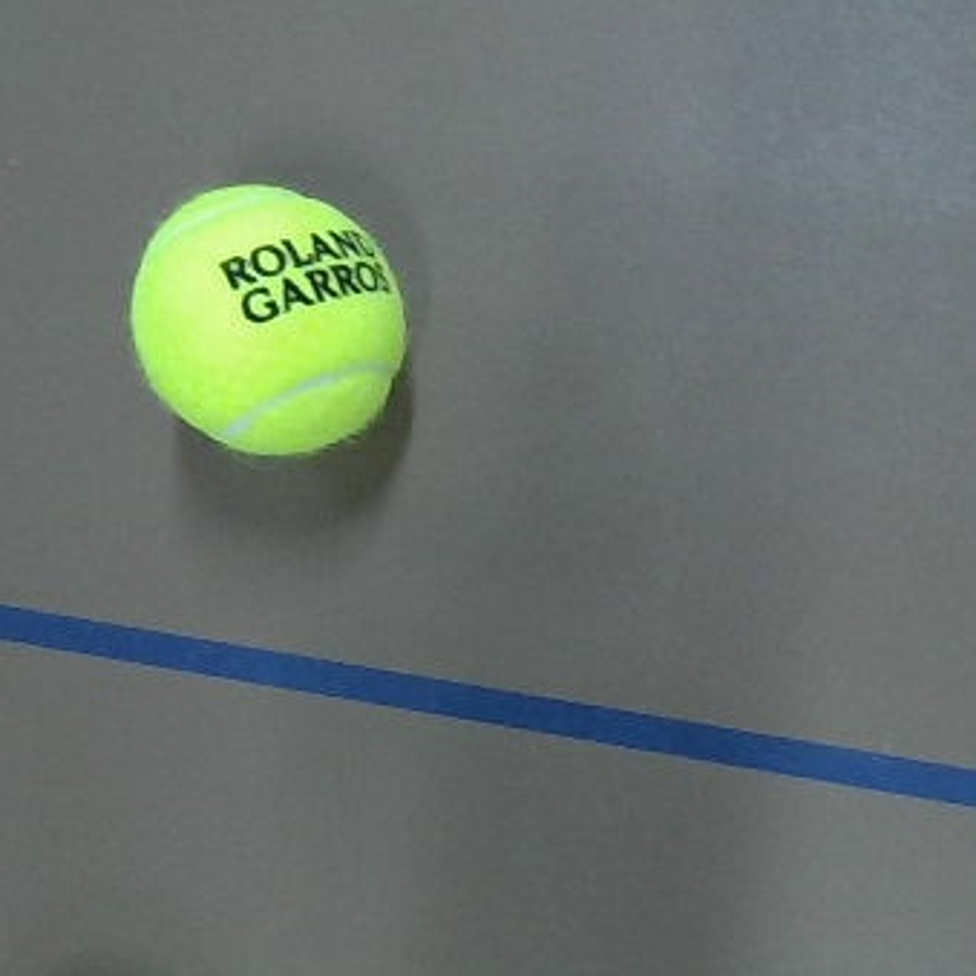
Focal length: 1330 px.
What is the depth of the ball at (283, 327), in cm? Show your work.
Real span ~ 6.6 cm
Opposite edges: (135, 278), (397, 365)
Span in pixels = sqrt((397 - 135)**2 + (365 - 278)**2) = 276 px
Depth = focal length * real span / span in pixels = 1330 * 6.6 / 276 = 31.8 cm
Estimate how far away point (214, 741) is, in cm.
38.1
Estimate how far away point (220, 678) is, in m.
0.382
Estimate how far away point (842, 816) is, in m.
0.367
